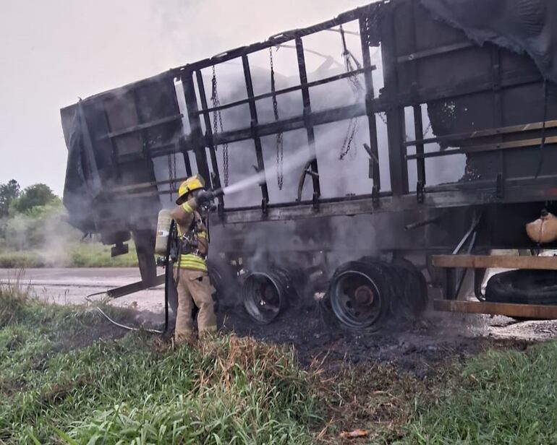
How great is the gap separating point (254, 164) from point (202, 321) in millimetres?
2061

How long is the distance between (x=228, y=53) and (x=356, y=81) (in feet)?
5.65

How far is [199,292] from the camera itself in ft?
18.9

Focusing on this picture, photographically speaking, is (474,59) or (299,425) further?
(474,59)

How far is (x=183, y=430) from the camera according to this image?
2.78m

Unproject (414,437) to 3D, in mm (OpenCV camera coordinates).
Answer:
(772, 1224, 2936)

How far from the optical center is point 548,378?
10.5 ft

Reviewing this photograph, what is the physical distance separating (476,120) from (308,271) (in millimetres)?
2837

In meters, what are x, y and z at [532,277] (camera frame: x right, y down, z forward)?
(2.24, 0.49, 4.57)

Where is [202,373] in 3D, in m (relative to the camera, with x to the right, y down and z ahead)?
(-0.55, 1.08, 3.69)

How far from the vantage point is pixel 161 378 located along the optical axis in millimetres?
3973

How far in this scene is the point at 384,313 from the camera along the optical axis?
18.0 ft

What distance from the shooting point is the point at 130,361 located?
4520mm

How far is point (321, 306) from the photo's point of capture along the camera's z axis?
5992 mm

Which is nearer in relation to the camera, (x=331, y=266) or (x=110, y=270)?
(x=331, y=266)

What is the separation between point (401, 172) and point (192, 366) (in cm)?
281

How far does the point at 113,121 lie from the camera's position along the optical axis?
771cm

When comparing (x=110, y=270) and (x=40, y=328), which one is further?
(x=110, y=270)

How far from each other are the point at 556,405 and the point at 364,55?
3.72 meters

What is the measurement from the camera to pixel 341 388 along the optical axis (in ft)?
12.8

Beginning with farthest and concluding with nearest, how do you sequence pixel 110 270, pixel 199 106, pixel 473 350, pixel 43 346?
pixel 110 270, pixel 199 106, pixel 43 346, pixel 473 350

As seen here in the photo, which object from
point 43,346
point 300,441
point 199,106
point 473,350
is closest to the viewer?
point 300,441

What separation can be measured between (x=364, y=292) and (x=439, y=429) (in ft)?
9.13
